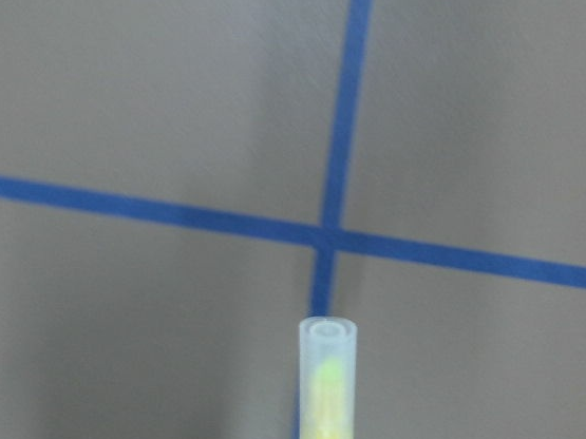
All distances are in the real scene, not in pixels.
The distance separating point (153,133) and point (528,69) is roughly 19.3 cm.
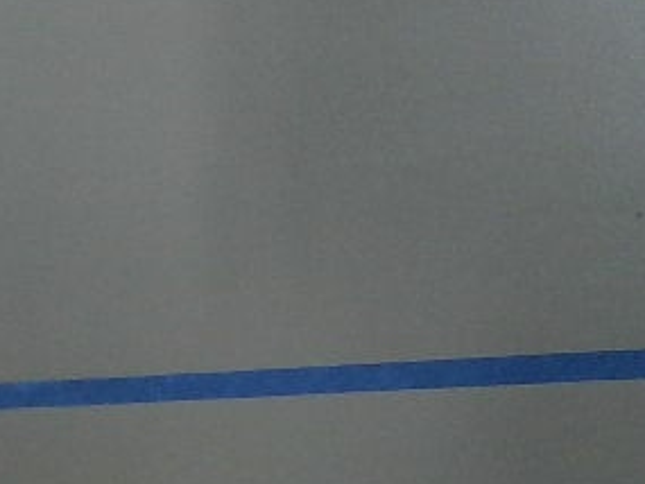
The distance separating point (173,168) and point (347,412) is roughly 12.0 cm.
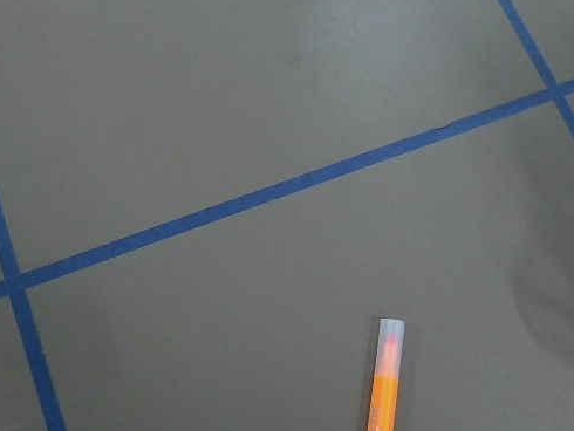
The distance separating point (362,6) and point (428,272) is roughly 20.6 cm.
